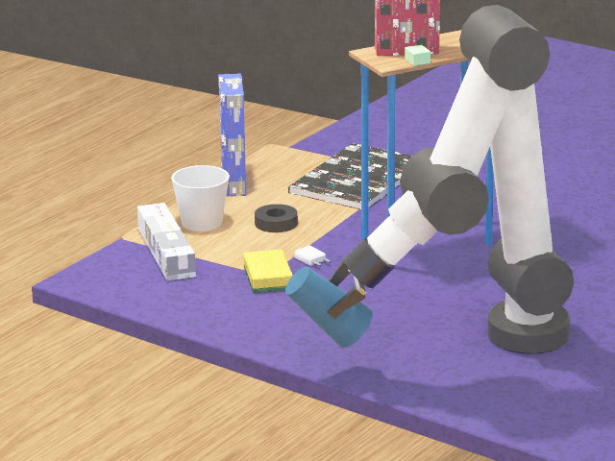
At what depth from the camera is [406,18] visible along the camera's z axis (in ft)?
10.147

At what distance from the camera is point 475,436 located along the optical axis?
2.751 metres

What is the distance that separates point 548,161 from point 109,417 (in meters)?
1.459

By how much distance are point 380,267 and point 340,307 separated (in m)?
0.075

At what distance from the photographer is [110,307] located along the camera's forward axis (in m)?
3.092

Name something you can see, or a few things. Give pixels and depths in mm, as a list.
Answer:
- cup (321, 301): 2832 mm
- block (417, 55): 3069 mm

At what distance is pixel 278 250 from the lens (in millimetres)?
3204

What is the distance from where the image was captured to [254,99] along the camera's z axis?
249.25 inches

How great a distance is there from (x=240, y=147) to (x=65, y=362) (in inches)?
62.36

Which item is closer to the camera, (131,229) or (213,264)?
(213,264)

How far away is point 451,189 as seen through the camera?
2756 millimetres

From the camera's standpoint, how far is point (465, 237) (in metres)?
3.296

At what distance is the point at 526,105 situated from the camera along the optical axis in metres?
2.806

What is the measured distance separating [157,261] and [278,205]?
9.80 inches

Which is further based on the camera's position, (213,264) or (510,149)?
(213,264)

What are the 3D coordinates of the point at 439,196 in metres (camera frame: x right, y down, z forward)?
(0.171, -0.044, 2.754)

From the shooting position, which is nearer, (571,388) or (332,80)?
(571,388)

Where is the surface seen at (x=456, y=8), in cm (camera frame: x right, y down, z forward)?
(41.1, -61.2, 585.3)
